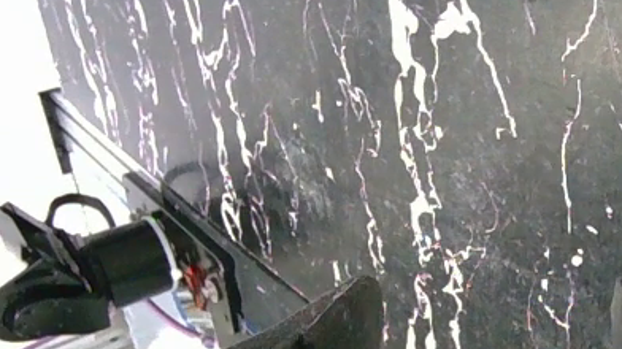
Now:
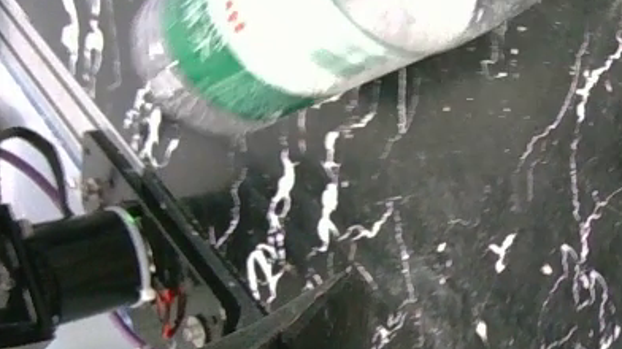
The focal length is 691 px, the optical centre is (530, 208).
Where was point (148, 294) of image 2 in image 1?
[176, 274]
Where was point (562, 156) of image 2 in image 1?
[317, 16]
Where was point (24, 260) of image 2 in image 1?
[80, 261]
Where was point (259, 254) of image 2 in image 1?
[225, 204]
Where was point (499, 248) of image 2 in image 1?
[316, 105]
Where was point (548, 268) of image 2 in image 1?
[338, 102]
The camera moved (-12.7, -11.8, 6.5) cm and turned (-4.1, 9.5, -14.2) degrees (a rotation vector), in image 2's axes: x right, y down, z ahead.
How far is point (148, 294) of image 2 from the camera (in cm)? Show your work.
Match in image 1: (176, 274)
Lens distortion: small
With the camera's turn undone = (176, 274) rotated by (4.1, -9.5, 14.2) degrees = (17, 116)
Parallax in y = 116 - 294 = -178 px
Pixels from centre = 116 - 208 = -92 px
Depth = (focal length * move down - pixels from centre * move ahead) / parallax = (691 * (-11.8) - (-92) * 6.5) / (-178) = (-8153.8 - (-598)) / (-178) = -7555.8 / (-178) = 42.4 cm
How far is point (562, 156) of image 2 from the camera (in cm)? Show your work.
Match in image 1: (317, 16)
Lens distortion: small
With the camera's turn undone = (317, 16) rotated by (4.1, -9.5, 14.2) degrees = (244, -118)
Parallax in x = 244 - 562 = -318 px
Pixels from centre = 244 - 530 = -286 px
Depth = (focal length * move right - pixels from centre * move ahead) / parallax = (691 * (-12.7) - (-286) * 6.5) / (-318) = (-8775.7 - (-1859)) / (-318) = -6916.7 / (-318) = 21.8 cm
